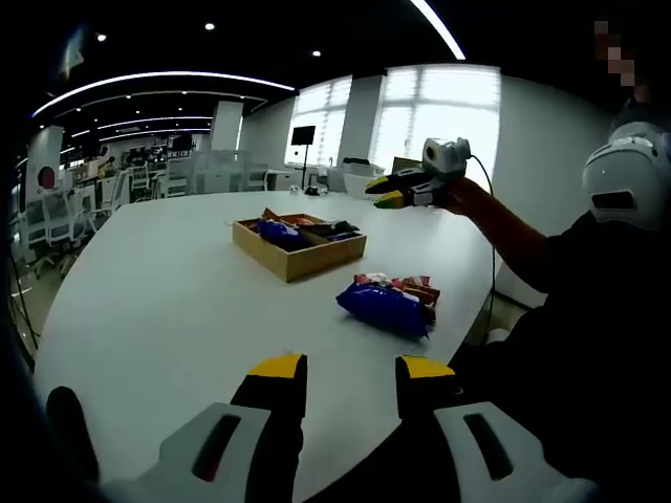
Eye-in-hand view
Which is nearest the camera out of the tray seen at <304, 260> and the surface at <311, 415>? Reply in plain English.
The surface at <311, 415> is closer.
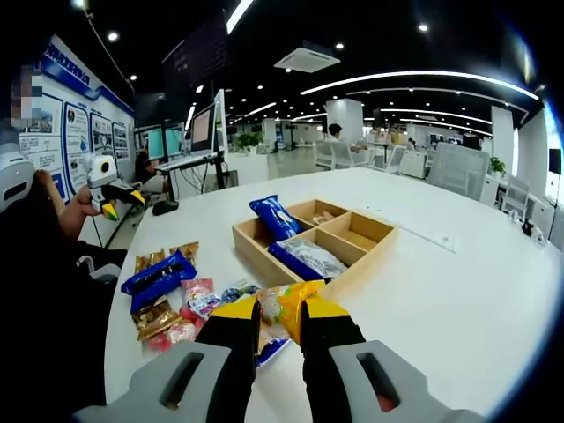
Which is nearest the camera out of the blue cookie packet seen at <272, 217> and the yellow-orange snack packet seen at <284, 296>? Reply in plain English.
The yellow-orange snack packet is closer.
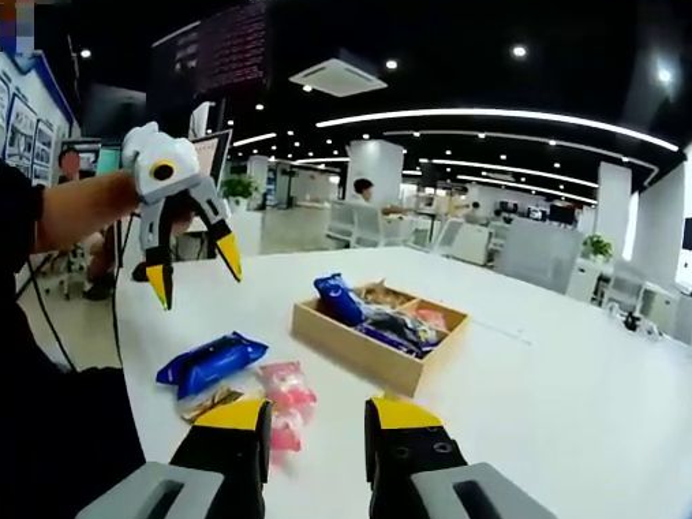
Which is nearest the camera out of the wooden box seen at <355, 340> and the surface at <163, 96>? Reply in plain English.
The wooden box seen at <355, 340> is closer.
